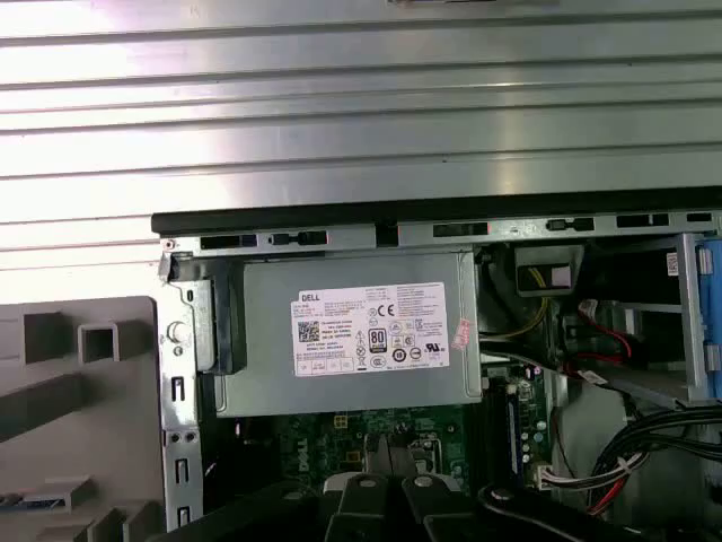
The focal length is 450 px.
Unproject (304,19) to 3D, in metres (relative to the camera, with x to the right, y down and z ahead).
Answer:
(-0.048, -0.223, 0.385)

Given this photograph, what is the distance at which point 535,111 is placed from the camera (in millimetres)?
390

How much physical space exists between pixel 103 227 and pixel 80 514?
0.24m

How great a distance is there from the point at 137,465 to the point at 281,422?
0.418 feet

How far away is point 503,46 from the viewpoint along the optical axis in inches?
15.33

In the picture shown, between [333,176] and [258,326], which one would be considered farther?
[333,176]

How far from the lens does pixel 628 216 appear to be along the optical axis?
21.9 cm

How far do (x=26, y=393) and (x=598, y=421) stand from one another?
44.5 centimetres

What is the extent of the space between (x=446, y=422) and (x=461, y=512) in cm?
28.2

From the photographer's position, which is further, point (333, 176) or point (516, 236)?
point (333, 176)

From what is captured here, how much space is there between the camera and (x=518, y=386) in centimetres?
36.0

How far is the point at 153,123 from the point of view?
1.253ft

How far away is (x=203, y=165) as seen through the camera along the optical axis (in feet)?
1.25

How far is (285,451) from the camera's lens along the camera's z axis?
1.185ft

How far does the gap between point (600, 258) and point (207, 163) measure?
31.8cm

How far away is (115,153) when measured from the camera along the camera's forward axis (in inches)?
14.98

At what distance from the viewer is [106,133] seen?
381mm

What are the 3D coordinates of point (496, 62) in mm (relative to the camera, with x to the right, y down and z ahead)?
(121, -188, 390)

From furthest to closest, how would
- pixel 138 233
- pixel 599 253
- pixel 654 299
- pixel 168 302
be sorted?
pixel 138 233 > pixel 599 253 > pixel 654 299 > pixel 168 302

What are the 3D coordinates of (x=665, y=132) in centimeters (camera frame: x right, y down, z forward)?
(27.1, -12.8, 39.2)

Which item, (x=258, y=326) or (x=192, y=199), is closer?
(x=258, y=326)

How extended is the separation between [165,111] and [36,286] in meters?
0.18

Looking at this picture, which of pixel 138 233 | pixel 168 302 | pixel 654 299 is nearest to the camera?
pixel 168 302
